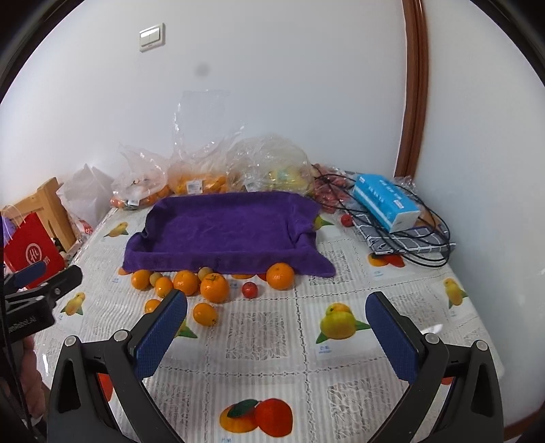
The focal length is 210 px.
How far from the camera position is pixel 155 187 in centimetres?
44.9

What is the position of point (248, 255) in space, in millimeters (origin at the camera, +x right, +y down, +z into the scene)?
(-44, 37, 327)

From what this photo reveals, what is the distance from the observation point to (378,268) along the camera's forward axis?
1.114ft

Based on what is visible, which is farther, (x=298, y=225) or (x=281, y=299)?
(x=298, y=225)

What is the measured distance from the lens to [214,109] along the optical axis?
406mm

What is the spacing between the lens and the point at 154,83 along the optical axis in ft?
1.427

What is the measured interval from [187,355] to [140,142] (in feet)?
2.162

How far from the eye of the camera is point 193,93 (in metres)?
0.369

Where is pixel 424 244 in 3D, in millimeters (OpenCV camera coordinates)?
(318, 26, 370)

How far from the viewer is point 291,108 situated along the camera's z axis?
1.730 ft

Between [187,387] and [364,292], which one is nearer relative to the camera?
[187,387]

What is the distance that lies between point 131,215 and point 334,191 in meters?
0.551

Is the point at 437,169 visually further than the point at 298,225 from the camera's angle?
Yes

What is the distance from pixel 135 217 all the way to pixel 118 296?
26.8 centimetres

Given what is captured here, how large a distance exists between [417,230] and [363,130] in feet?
1.165

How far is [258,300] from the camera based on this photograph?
0.990 ft

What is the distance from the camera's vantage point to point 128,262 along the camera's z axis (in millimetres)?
330

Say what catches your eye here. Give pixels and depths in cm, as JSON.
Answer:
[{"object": "small red fruit", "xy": [249, 290], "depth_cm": 29.9}, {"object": "blue tissue box", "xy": [385, 201], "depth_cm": 39.4}]
